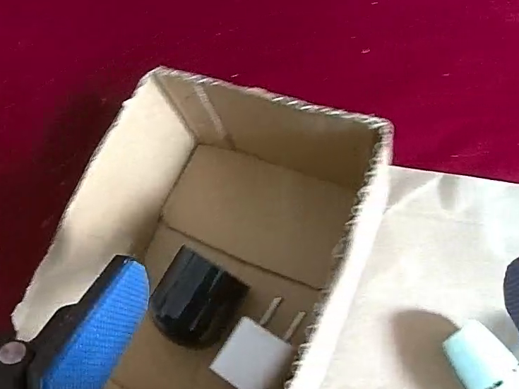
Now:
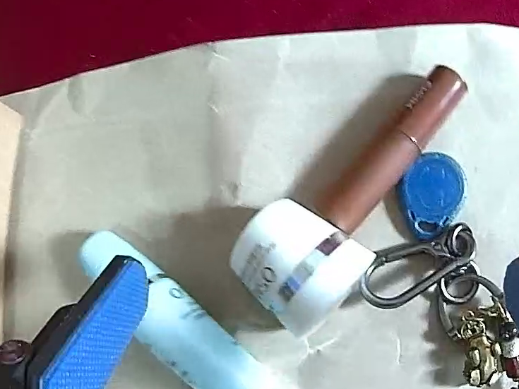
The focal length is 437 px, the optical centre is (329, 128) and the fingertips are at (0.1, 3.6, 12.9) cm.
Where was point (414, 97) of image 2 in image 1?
out of view
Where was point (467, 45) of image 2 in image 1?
out of view
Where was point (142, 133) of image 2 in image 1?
[506, 246]
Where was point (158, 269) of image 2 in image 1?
out of view
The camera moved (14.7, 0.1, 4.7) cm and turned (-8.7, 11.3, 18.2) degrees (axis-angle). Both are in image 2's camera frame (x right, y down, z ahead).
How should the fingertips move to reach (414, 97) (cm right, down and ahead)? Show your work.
Same point in image 1: out of view, so can't triangulate
Depth ≈ 18.2 cm
Right of the camera = (x − centre x) × depth ÷ focal length = (414 − 329) × 18.2 ÷ 437 = 3.5 cm
Down from the camera = (y − centre y) × depth ÷ focal length = (97 − 128) × 18.2 ÷ 437 = -1.3 cm
From the fingertips = (right, down, depth) − fingertips = (3.5, -1.3, 18.2) − (0.1, 3.6, 12.9) = (3.4, -4.9, 5.3) cm
If I closed now, would that point be between the fingertips? no
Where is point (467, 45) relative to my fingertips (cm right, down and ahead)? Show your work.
Same point in image 1: out of view, so can't triangulate
Depth ≈ 20.5 cm
Right of the camera ≈ 6.8 cm
Down from the camera ≈ -4.1 cm
From the fingertips = (right, down, depth) − fingertips = (6.8, -4.1, 20.5) − (0.1, 3.6, 12.9) = (6.7, -7.7, 7.6) cm
If I closed now, would that point be between the fingertips? no
